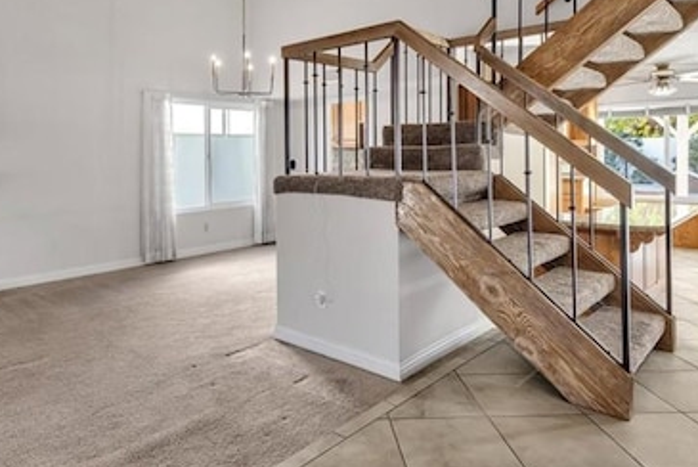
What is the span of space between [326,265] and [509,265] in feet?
3.67

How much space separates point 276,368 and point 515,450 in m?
1.40

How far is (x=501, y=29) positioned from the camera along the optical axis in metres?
5.20

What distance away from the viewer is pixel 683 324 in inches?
158

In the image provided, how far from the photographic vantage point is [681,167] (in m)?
7.65

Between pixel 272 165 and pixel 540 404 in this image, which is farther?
pixel 272 165

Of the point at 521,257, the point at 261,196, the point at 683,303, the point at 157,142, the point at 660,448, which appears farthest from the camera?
the point at 261,196

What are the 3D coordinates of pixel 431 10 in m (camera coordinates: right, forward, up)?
(0.93, 5.81, 2.58)

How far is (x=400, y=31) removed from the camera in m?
2.83

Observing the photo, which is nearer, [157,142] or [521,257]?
[521,257]

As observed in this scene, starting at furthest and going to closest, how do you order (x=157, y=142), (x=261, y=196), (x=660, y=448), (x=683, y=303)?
(x=261, y=196), (x=157, y=142), (x=683, y=303), (x=660, y=448)

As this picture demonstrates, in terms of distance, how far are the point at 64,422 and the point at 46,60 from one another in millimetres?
4088

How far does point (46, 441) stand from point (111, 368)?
0.82 meters

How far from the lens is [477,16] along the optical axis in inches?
216

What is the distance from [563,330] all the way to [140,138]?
508 centimetres

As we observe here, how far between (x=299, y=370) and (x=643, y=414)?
68.8 inches

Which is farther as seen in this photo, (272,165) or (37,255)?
(272,165)

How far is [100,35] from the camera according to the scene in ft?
17.8

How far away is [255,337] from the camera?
12.1ft

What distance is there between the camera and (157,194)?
20.0ft

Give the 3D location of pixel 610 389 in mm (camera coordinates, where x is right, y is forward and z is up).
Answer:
(1202, 2611, -706)

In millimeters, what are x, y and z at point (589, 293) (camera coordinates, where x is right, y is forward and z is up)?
(1329, 3069, -316)

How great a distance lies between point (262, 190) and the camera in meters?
7.69
